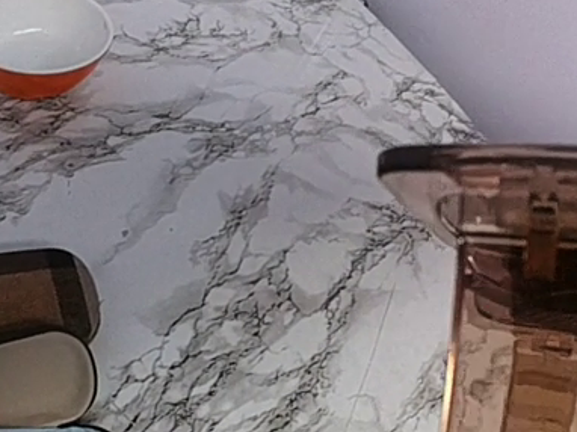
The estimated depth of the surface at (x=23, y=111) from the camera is 0.354 meters.
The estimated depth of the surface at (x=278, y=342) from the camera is 0.340 meters.
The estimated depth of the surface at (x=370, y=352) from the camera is 0.369 meters.
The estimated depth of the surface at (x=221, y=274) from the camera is 0.351 meters.
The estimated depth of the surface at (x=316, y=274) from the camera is 0.389 meters.
